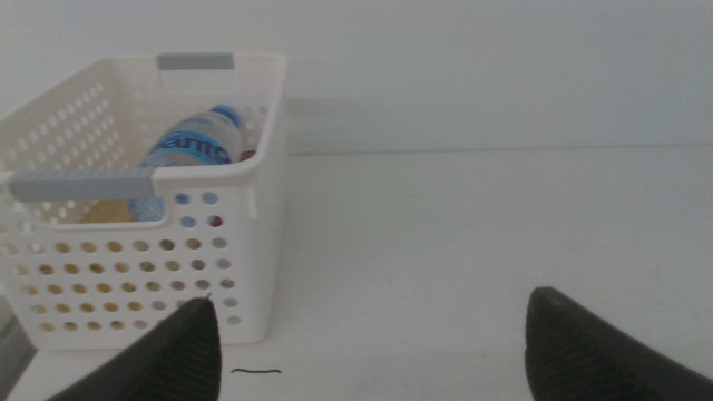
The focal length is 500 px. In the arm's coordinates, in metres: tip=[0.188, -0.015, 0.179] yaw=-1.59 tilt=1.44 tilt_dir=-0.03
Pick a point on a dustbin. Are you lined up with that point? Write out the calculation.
Dustbin: at (240, 238)
Spot straight below the gripper: below the image
Offset right in the image ≈ -0.071 m
Offset up in the image ≈ 0.162 m
Image right, in the arm's axes = (cos(yaw), sin(yaw)) = (cos(-1.59), sin(-1.59)) = (-0.019, -1.000)
Image up, in the arm's axes = (-sin(yaw), cos(yaw)) = (1.000, -0.019)
Move = offset right · image right + offset up · image up = -0.071 · (-0.019, -1.000) + 0.162 · (1.000, -0.019) = (0.163, 0.068) m
Goal = tip + move = (0.188, -0.015) + (0.163, 0.068) = (0.351, 0.053) m
Length of the move = √(0.163² + 0.068²) = 0.177 m
Lined up (within 0.02 m)? 0.177 ≥ 0.02, so no
